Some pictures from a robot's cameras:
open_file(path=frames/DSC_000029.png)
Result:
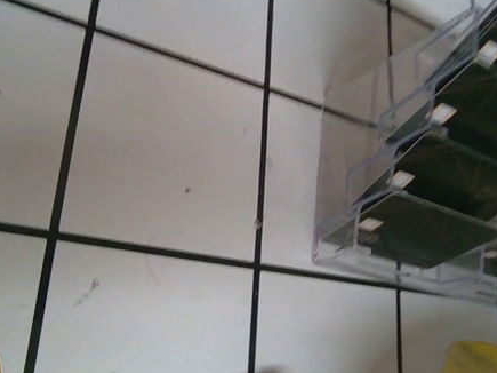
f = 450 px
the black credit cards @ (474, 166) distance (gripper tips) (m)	0.183
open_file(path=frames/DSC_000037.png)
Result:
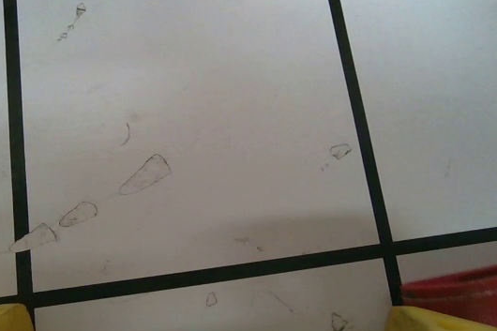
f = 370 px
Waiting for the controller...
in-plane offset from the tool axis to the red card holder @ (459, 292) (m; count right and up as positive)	(+0.061, +0.010)
